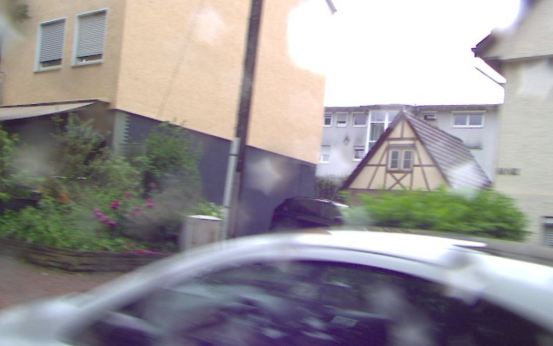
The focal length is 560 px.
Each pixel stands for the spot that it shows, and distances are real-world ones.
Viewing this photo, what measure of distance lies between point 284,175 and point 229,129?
343cm

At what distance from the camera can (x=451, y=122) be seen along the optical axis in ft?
124

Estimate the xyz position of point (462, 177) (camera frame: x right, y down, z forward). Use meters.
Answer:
(8.32, 0.20, 24.82)

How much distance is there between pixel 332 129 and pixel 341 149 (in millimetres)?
1626

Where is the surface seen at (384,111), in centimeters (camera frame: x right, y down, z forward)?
(762, -411, 3982)

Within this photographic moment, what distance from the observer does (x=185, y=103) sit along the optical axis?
1689 centimetres

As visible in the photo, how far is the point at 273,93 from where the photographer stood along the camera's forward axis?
20.2 m

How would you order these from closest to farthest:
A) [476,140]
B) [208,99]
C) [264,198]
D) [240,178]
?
[240,178]
[208,99]
[264,198]
[476,140]

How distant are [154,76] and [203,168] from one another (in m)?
3.12

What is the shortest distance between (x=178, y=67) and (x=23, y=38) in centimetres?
528

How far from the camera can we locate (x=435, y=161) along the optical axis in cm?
2342

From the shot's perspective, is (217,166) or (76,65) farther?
(217,166)

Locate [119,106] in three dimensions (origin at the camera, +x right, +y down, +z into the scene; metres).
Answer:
(-4.05, -1.65, 15.11)

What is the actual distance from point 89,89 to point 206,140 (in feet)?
12.1

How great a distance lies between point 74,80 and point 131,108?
2.14m

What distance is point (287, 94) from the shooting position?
20846 millimetres

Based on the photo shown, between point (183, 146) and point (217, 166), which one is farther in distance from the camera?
point (217, 166)

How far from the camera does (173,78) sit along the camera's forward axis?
16.5m

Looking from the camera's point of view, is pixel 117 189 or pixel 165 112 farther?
pixel 165 112

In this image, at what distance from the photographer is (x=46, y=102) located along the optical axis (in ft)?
55.7

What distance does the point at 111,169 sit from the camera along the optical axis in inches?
499

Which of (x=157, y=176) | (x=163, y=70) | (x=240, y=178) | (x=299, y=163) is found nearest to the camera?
(x=240, y=178)

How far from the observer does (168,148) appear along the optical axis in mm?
14257
